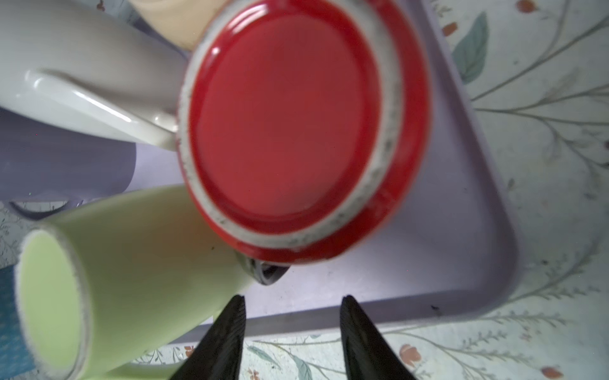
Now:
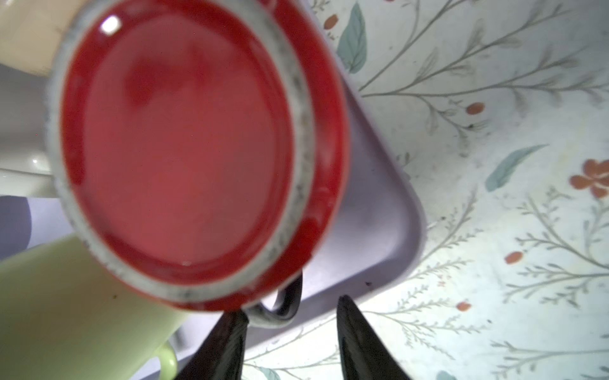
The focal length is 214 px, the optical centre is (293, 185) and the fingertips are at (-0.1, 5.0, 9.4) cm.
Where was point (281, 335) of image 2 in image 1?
[322, 331]
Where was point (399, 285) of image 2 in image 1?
[469, 322]
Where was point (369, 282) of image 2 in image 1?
[435, 307]
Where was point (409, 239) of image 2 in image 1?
[495, 275]
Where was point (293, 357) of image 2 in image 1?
[330, 359]
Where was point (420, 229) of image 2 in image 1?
[514, 267]
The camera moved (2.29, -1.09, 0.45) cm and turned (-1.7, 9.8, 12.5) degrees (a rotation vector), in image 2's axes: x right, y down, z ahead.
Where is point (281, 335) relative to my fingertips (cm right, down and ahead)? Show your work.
Same point in image 1: (322, 331)
Lens distortion: small
Without the rotation = (322, 331) rotated by (1.7, -9.8, -12.5) degrees = (314, 314)
Shift in x = 314 − 281 = 33 px
Pixels from centre = 314 − 293 = 21 px
Depth = (focal length × move right − pixels from centre × move ahead) / shift = (214 × 2.29 − 21 × 0.45) / 33 = (490.06 − 9.45) / 33 = 480.61 / 33 = 14.6 cm
Right of the camera ≈ -0.8 cm
Down from the camera ≈ 9.6 cm
Offset = (right, down, depth) − fingertips = (-0.8, 9.6, 14.6) − (-0.1, 5.0, 9.4) = (-0.7, 4.6, 5.2) cm
Is that point where the fingertips would close? no
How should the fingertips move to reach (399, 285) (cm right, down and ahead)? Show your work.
Same point in image 1: (469, 322)
Lens distortion: small
Without the rotation = (469, 322) rotated by (1.7, -9.8, -12.5) degrees = (433, 266)
Shift in x = 433 − 399 = 34 px
Pixels from centre = 433 − 293 = 140 px
Depth = (focal length × move right − pixels from centre × move ahead) / shift = (214 × 2.29 − 140 × 0.45) / 34 = (490.06 − 63) / 34 = 427.06 / 34 = 12.6 cm
Right of the camera ≈ 6.2 cm
Down from the camera ≈ 5.6 cm
Offset = (right, down, depth) − fingertips = (6.2, 5.6, 12.6) − (-0.1, 5.0, 9.4) = (6.3, 0.6, 3.2) cm
Is that point where the fingertips would close? no
